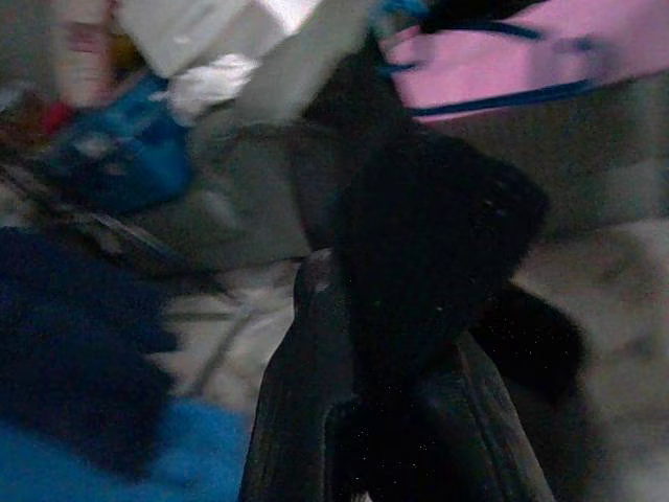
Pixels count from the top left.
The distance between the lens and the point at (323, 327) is 2.5 inches.
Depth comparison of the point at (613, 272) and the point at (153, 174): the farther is the point at (153, 174).
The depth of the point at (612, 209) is 32.6 inches.
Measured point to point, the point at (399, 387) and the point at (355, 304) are 0.6 inches apart.
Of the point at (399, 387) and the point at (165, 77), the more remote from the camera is the point at (165, 77).
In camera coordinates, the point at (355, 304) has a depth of 2.6 inches.
